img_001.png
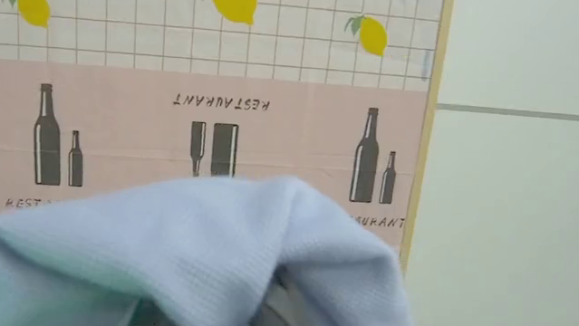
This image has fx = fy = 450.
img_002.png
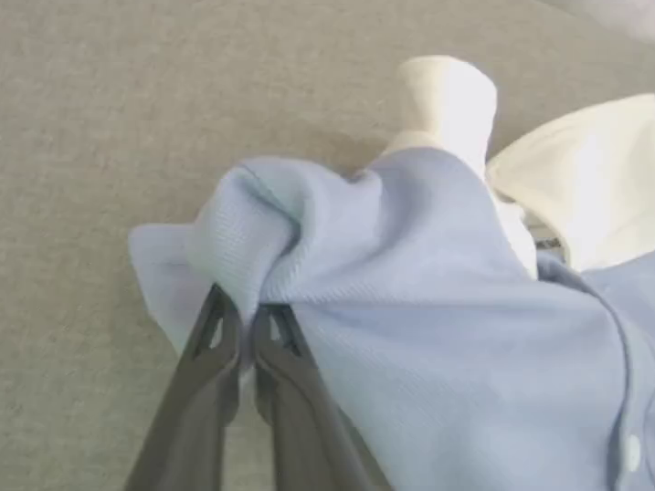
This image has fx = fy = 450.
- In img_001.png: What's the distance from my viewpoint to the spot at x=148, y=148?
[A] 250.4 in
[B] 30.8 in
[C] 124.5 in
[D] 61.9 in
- B
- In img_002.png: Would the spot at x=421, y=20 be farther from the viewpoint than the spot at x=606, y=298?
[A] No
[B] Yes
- B
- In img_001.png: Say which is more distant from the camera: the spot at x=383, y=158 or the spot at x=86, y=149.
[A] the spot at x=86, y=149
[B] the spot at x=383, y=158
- B
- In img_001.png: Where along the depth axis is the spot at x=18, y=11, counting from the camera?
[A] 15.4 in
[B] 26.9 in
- B
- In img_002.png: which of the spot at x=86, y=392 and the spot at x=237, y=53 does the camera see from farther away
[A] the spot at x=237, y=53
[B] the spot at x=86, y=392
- A
